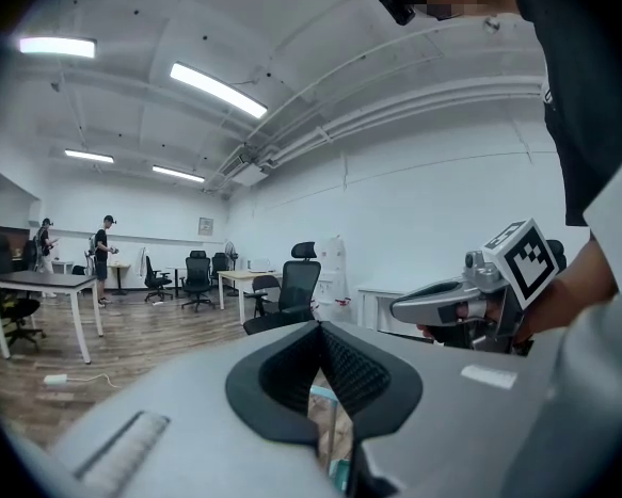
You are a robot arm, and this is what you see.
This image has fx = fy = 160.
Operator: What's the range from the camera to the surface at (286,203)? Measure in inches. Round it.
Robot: About 119 in.
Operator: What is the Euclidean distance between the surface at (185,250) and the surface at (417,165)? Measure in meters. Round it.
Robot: About 5.43 m.
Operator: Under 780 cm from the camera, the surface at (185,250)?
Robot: Yes.
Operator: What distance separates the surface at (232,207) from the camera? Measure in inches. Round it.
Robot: About 181 in.
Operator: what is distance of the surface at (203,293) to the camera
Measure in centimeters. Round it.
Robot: About 358 cm.
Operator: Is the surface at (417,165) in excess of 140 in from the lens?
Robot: No.
